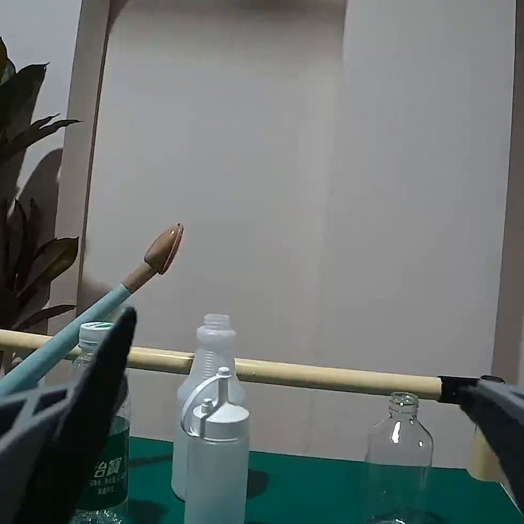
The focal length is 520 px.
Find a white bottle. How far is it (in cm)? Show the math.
Pixel: (214, 424)
Opposite edges: (187, 465), (248, 463)
Size in pixels = √((248 − 187)² + (465 − 463)²) = 61 px
Real size ≈ 5.0 cm
Depth = focal length × real size / size in pixels = 520 × 5.0 / 61 = 42.6 cm
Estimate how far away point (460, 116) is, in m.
1.47
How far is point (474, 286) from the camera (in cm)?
145.8
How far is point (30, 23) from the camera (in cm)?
149.9
